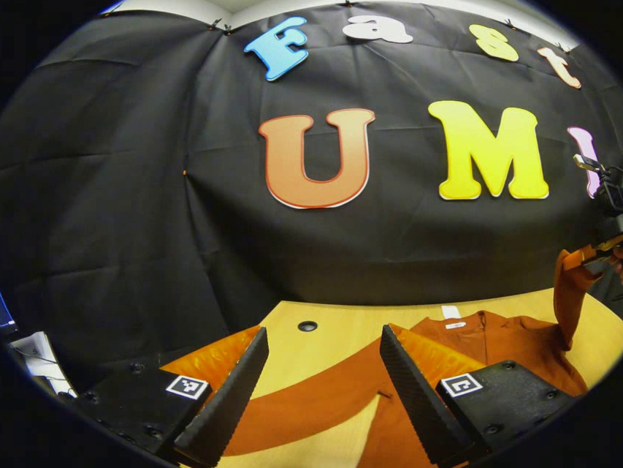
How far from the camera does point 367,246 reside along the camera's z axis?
582mm

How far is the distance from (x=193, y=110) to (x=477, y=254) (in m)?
0.999

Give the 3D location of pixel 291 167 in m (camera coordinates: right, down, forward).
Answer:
(-0.055, -0.199, 0.589)

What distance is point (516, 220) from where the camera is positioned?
444 millimetres

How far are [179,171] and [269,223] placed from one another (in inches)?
13.89

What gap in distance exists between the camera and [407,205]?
529mm

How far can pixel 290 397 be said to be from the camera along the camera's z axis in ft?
1.031

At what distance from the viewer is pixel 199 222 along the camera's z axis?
2.173 ft

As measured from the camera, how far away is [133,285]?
0.521 m

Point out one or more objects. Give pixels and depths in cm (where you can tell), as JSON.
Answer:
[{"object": "table", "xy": [329, 330], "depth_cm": 54.2}, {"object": "garment", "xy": [505, 341], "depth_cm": 31.9}, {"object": "sleeve", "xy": [567, 295]}]

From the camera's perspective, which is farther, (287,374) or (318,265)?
(318,265)

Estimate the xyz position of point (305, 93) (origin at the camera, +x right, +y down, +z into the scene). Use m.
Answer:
(-0.024, -0.449, 0.549)

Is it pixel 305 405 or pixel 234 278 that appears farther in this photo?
pixel 234 278

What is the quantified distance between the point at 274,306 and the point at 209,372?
0.689 m

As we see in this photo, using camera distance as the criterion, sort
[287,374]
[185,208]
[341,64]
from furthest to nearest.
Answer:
1. [185,208]
2. [341,64]
3. [287,374]

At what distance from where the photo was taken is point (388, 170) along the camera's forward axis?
52.6 cm

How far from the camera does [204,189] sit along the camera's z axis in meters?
0.645

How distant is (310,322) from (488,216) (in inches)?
22.37
